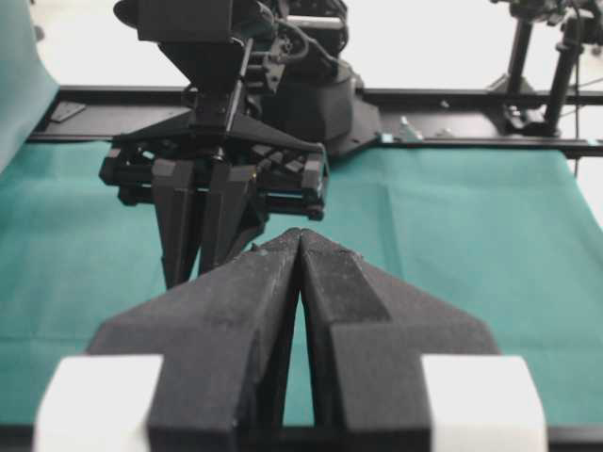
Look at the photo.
Say whether pixel [417, 186] sits closer to the lens than pixel [453, 282] does. -> no
Does pixel [515, 325] or pixel [393, 167] sit farther from the camera? -> pixel [393, 167]
What depth would a depth sensor at the camera report for pixel [140, 246]? [mm] Digits only. -> 598
I'd like the distance from the camera to pixel [465, 152]. [mm] Digits only. -> 749
Determine the distance from pixel [453, 282] to pixel [393, 167]. [mm] Digits only. -> 205
